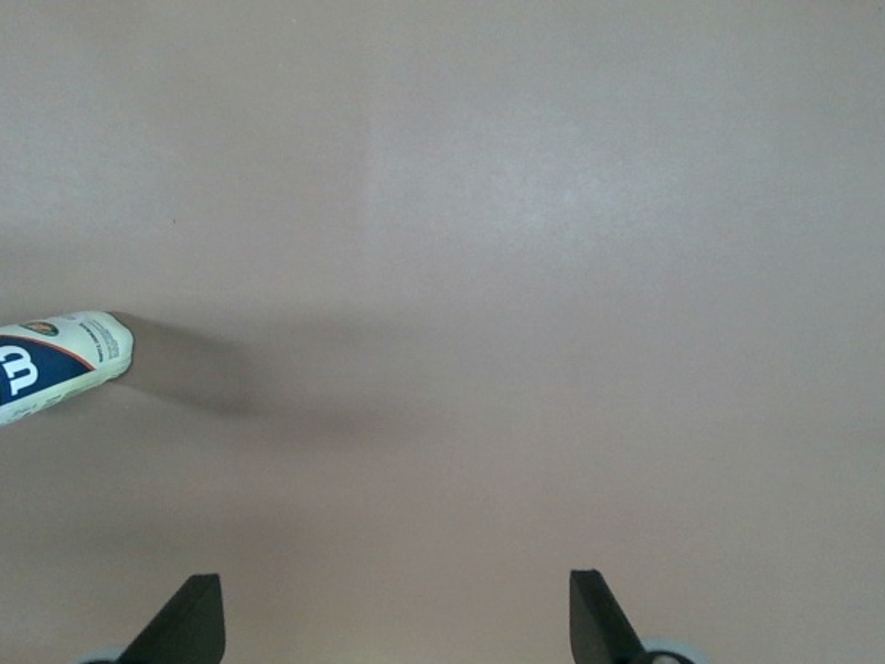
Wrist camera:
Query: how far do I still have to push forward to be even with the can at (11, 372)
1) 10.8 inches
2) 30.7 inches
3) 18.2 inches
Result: 1
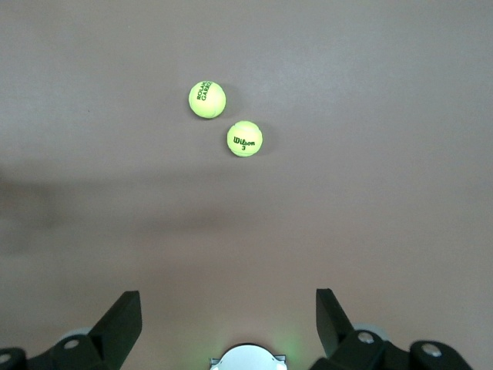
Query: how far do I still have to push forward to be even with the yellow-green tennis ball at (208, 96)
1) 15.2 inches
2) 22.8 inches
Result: 1
